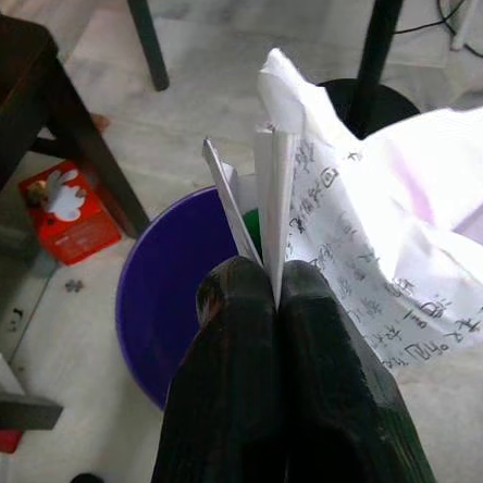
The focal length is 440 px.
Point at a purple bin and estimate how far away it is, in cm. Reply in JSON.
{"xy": [159, 337], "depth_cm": 53.3}
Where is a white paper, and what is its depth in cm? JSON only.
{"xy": [410, 217], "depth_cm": 10.6}
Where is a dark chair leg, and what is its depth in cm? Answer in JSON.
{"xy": [159, 76], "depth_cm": 88.9}
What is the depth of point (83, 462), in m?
0.696
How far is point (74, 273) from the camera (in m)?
0.810
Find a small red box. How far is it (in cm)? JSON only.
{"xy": [74, 227], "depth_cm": 72.7}
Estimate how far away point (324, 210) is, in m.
0.110
